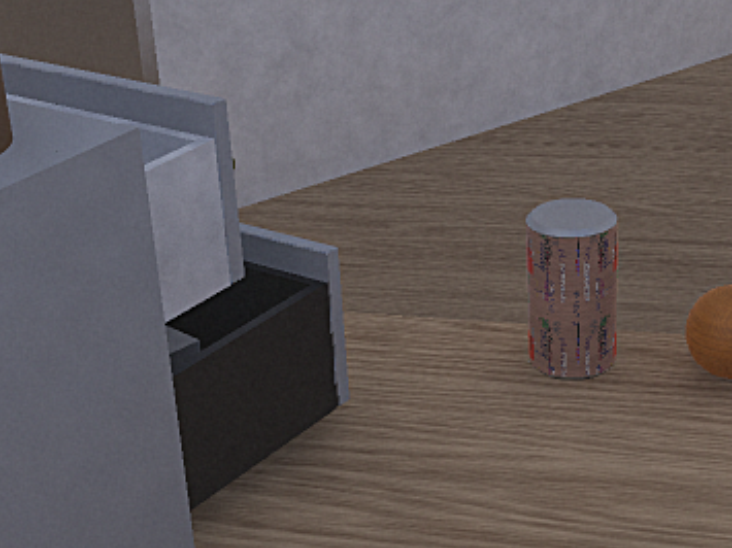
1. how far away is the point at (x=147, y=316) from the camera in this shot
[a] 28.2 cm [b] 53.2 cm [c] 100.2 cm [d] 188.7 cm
[c] 100.2 cm
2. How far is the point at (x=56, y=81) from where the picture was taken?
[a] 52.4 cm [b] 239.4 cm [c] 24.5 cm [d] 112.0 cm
[d] 112.0 cm
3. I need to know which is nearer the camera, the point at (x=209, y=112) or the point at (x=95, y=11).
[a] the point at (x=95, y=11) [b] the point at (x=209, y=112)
[b] the point at (x=209, y=112)
